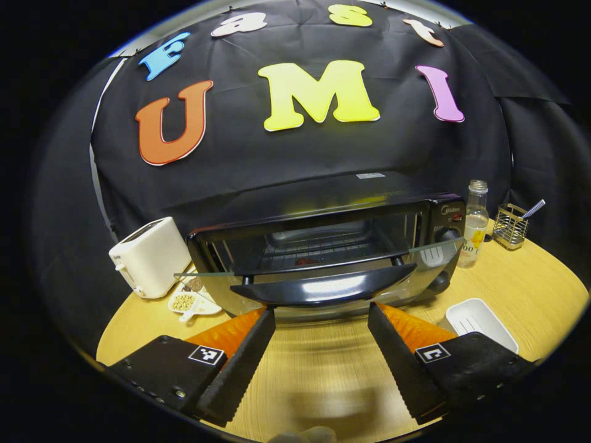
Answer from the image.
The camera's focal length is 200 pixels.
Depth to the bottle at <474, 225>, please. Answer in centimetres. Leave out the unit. 22
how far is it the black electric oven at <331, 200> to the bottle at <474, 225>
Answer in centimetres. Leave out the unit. 26
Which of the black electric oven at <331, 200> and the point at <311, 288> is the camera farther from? black electric oven at <331, 200>
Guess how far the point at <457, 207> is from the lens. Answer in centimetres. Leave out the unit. 15
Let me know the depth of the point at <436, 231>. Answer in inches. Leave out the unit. 7
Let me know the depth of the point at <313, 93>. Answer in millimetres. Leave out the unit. 430
